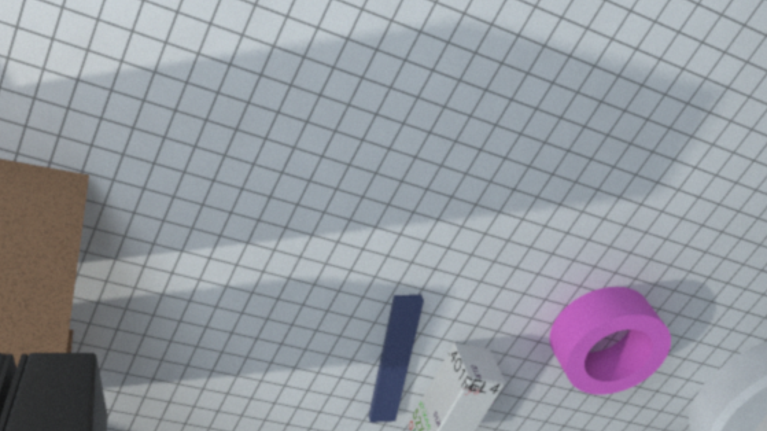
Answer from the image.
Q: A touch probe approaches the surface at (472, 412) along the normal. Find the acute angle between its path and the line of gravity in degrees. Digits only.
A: 0
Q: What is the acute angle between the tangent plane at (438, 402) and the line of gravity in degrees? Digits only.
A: 0
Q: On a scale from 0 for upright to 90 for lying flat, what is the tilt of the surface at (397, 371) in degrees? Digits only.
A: 90
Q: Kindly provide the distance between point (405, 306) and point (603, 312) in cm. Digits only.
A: 9
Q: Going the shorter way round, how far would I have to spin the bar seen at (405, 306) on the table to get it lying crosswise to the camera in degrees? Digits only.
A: 81
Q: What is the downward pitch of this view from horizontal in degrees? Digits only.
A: 52
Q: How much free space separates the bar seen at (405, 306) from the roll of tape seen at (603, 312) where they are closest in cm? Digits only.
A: 7
